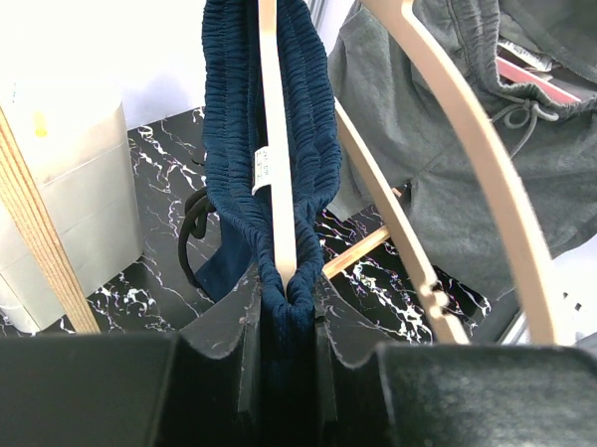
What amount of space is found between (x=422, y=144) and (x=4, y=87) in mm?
531

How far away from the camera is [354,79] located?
1.920ft

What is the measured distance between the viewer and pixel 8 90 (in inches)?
15.87

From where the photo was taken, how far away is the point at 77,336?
34mm

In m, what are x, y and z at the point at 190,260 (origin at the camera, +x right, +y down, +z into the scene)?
(-0.171, 0.059, 0.614)

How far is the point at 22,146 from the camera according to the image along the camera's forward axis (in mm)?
369

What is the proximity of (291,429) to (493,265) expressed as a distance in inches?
24.14

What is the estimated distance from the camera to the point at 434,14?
46.3cm

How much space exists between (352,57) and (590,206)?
1.234 ft

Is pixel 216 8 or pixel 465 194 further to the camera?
pixel 465 194

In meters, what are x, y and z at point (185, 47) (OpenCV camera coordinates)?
(-0.211, -0.330, 0.720)

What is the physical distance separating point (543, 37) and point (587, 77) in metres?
0.067

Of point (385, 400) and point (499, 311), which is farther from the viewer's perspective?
point (499, 311)

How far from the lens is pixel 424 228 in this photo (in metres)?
0.654

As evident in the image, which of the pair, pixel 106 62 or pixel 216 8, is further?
pixel 106 62

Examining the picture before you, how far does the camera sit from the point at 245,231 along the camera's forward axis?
0.150 metres

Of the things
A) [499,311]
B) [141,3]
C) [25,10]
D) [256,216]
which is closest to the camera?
[256,216]

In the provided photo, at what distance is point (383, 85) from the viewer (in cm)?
56.7

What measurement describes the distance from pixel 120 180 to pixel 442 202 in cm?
46.7

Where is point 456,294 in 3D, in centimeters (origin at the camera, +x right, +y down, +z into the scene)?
(28.5, 12.8, 69.9)

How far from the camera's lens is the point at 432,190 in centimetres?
61.3

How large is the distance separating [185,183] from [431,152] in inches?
16.86

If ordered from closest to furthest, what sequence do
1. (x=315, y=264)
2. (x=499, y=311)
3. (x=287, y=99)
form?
1. (x=315, y=264)
2. (x=287, y=99)
3. (x=499, y=311)
